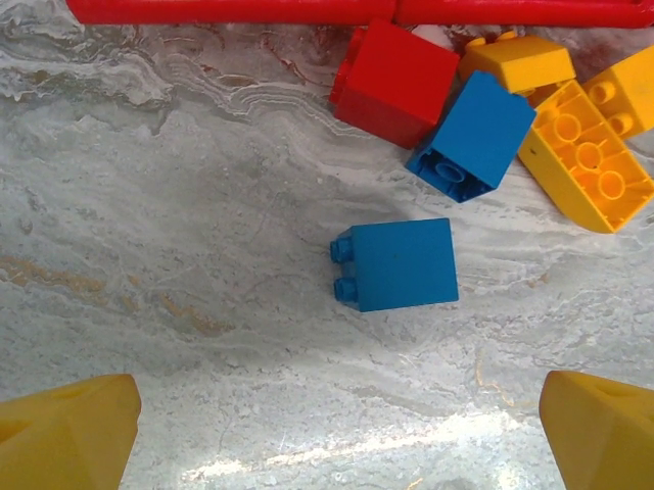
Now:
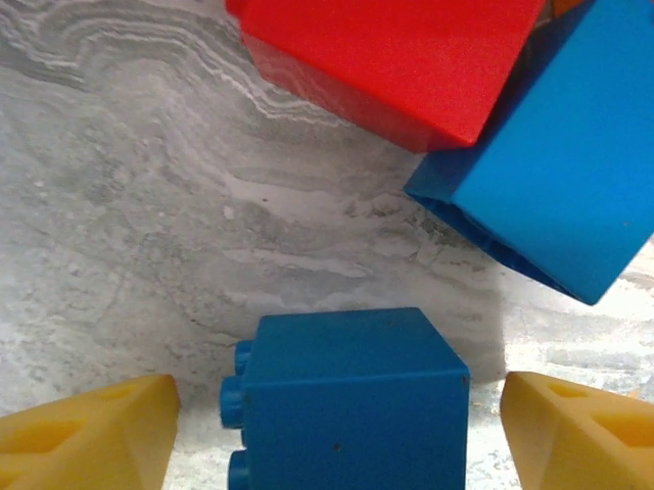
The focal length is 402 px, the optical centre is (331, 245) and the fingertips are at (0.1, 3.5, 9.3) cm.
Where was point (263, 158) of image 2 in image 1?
[335, 154]
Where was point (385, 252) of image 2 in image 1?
[399, 199]
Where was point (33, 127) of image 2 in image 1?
[224, 142]
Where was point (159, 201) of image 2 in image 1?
[285, 176]
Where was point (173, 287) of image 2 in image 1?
[291, 220]
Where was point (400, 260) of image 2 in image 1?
[407, 203]
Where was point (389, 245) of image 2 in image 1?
[401, 195]
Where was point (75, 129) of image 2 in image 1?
[245, 142]
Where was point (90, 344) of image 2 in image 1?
[245, 255]
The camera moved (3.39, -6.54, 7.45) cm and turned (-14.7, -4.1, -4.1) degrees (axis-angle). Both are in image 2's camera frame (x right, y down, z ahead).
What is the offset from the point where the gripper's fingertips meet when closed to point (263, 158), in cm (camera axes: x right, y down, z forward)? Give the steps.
Match in image 1: (335, 154)
Lens distortion: small
Without the rotation = (335, 154) rotated by (14.7, 4.1, 4.1) degrees = (377, 37)
Shift in y = 37 - 158 = -121 px
Pixels from centre = 37 - 245 = -208 px
Depth = (focal length * move down - pixels from centre * move ahead) / shift = (402 * (-6.54) - (-208) * 7.45) / (-121) = (-2629.08 - (-1549.6)) / (-121) = -1079.48 / (-121) = 8.9 cm
Right of the camera = (x - centre x) * depth / focal length = (263 - 331) * 8.9 / 402 = -1.5 cm
Down from the camera = (y - centre y) * depth / focal length = (158 - 245) * 8.9 / 402 = -1.9 cm
Offset = (right, down, depth) - fingertips = (-1.5, -1.9, 8.9) - (0.1, 3.5, 9.3) = (-1.6, -5.4, -0.4) cm
Between the fingers? no
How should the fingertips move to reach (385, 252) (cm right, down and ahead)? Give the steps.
Match in image 1: (399, 199)
Lens distortion: small
Without the rotation = (399, 199) rotated by (14.7, 4.1, 4.1) degrees = (442, 94)
Shift in y = 94 - 252 = -158 px
Pixels from centre = 94 - 245 = -151 px
Depth = (focal length * move down - pixels from centre * move ahead) / shift = (402 * (-6.54) - (-151) * 7.45) / (-158) = (-2629.08 - (-1124.95)) / (-158) = -1504.13 / (-158) = 9.5 cm
Right of the camera = (x - centre x) * depth / focal length = (385 - 331) * 9.5 / 402 = 1.3 cm
Down from the camera = (y - centre y) * depth / focal length = (252 - 245) * 9.5 / 402 = 0.2 cm
Offset = (right, down, depth) - fingertips = (1.3, 0.2, 9.5) - (0.1, 3.5, 9.3) = (1.2, -3.3, 0.2) cm
Between the fingers? no
